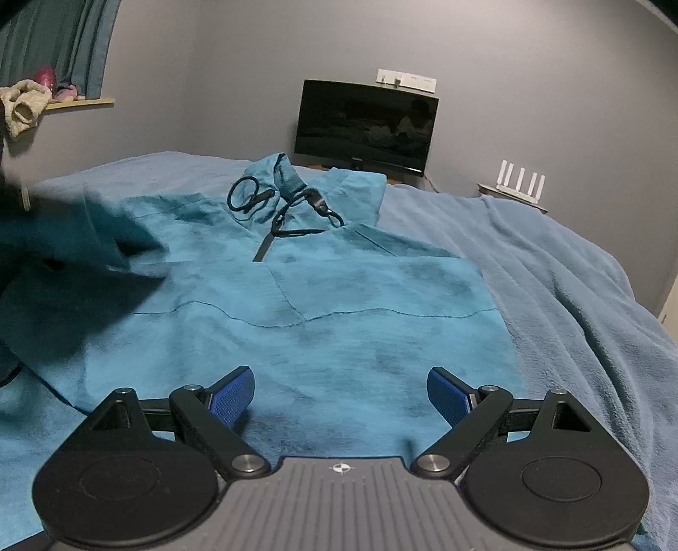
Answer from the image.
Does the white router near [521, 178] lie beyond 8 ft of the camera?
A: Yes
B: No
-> B: No
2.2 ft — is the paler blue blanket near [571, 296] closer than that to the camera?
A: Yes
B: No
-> A: Yes
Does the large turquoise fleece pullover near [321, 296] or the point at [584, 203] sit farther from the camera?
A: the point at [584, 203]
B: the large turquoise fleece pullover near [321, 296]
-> A: the point at [584, 203]
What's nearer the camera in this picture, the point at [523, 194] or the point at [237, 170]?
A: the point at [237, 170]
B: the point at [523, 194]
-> A: the point at [237, 170]
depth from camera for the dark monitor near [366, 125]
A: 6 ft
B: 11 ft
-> A: 6 ft
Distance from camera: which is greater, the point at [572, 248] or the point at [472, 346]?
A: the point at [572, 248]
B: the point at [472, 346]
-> A: the point at [572, 248]
